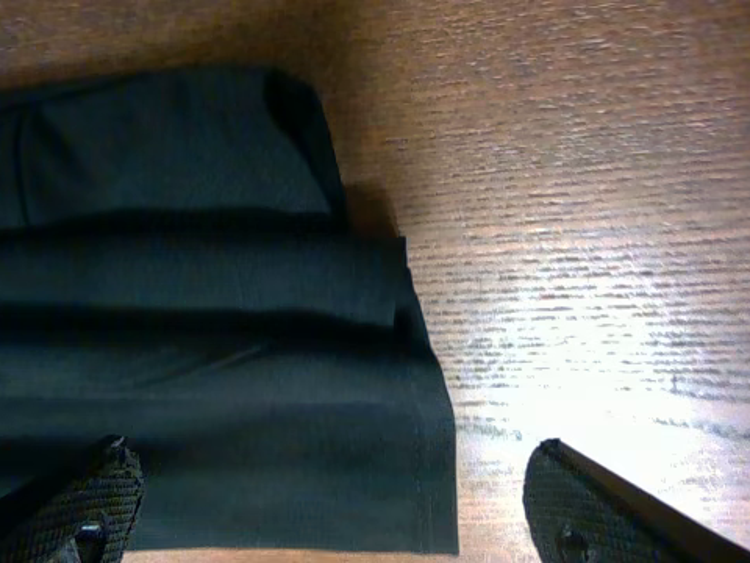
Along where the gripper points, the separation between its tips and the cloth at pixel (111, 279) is 2 in.
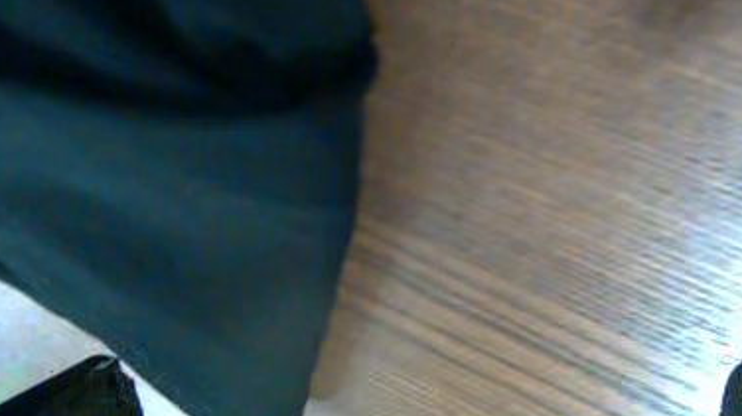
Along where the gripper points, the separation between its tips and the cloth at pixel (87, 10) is 3 in.
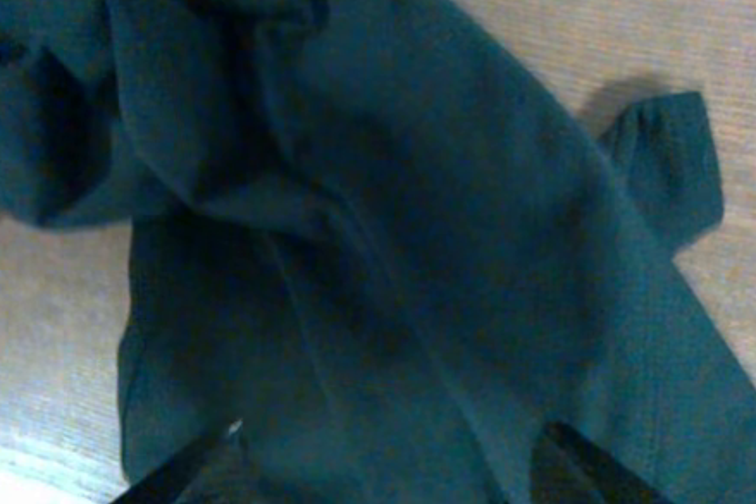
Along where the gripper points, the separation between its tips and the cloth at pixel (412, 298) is 3 in.
